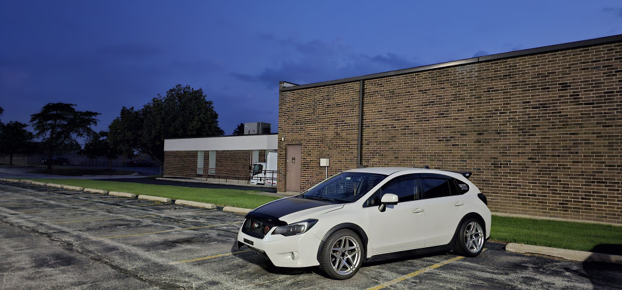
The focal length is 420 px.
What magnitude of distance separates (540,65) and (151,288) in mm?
12448

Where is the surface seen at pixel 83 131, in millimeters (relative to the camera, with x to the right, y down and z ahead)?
(-30443, -1773, 56469)

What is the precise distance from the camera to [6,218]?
1070 cm

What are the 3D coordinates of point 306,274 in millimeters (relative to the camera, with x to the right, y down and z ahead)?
(-68, 1781, 5789)

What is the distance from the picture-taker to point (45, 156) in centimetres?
7681

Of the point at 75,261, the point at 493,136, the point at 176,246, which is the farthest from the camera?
the point at 493,136

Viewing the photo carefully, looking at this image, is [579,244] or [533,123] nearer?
[579,244]

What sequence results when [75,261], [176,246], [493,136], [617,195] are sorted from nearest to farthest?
[75,261] → [176,246] → [617,195] → [493,136]

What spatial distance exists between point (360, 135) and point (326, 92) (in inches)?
111

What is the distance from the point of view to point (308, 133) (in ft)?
63.2

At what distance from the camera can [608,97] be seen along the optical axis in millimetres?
11469

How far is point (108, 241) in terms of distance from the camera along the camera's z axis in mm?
7840

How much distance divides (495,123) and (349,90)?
623 centimetres

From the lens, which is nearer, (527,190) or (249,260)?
(249,260)

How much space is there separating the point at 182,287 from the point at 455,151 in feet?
37.0

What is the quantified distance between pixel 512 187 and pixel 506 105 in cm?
259

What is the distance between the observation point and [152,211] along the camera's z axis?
42.0 feet

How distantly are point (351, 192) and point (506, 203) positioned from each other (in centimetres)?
867

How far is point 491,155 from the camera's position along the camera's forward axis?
13414mm

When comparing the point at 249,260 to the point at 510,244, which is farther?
the point at 510,244

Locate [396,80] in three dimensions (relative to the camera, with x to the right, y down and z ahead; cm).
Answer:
(325, -244, 1600)

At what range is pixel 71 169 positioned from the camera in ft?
171

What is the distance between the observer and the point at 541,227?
410 inches
